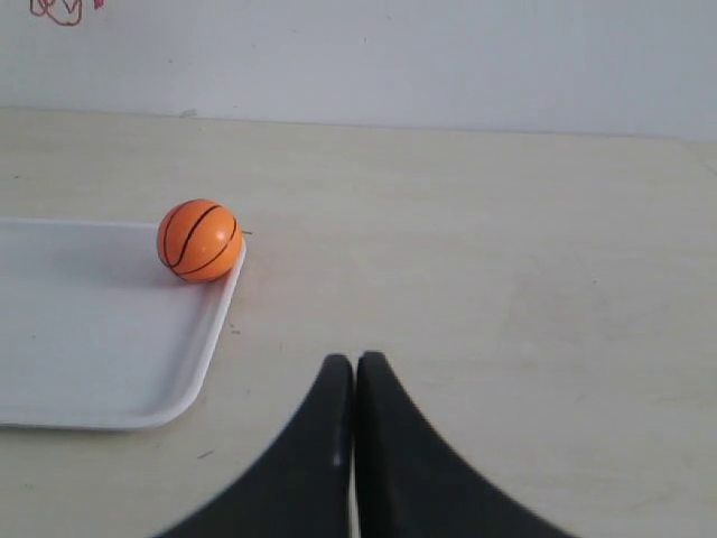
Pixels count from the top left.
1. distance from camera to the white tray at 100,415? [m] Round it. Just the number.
0.32
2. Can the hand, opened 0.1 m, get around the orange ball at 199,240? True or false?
true
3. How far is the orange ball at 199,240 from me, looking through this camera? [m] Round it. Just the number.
0.38
